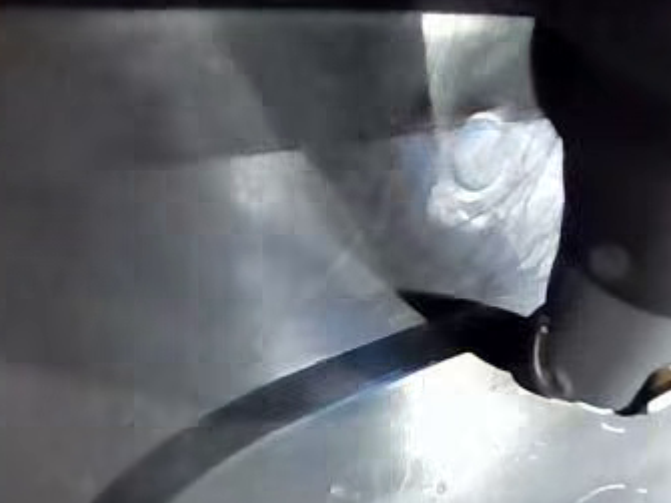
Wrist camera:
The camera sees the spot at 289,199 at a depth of 12.6 centimeters.
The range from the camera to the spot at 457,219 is 12.2 centimeters.
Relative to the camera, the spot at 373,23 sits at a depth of 12.3 centimeters.
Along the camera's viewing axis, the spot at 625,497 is 10.8 centimeters out.
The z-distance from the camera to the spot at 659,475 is 11.0 centimeters.
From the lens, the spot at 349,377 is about 13.1 centimeters away.
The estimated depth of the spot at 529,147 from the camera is 10.0 centimeters.
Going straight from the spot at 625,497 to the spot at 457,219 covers 6.3 centimeters.
